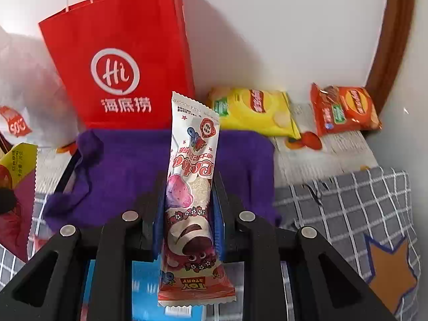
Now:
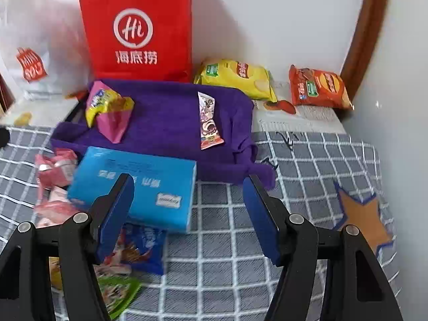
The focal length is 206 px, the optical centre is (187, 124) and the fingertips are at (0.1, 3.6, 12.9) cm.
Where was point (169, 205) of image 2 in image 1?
[178, 316]
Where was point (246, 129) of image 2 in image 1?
[268, 191]
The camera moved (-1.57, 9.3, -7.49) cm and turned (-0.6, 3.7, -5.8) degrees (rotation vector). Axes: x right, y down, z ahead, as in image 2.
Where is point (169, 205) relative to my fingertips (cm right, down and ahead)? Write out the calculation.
Match in image 1: (178, 316)
Lens distortion: too large to triangulate
Estimated depth ~ 21.2 cm
Right of the camera ~ -2.1 cm
Down from the camera ~ 8.8 cm
Offset = (right, down, depth) - fingertips = (-2.1, 8.8, 21.2) - (0.1, 3.6, 12.9) = (-2.2, 5.2, 8.3) cm
Would the fingertips close on that exact spot? no
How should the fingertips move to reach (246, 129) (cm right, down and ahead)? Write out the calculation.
Match in image 1: (268, 191)
Lens distortion: too large to triangulate
Estimated depth ~ 33.0 cm
Right of the camera ~ 9.7 cm
Down from the camera ~ 0.8 cm
Offset = (right, down, depth) - fingertips = (9.7, 0.8, 33.0) - (0.1, 3.6, 12.9) = (9.6, -2.8, 20.1) cm
Would the fingertips close on that exact spot? no
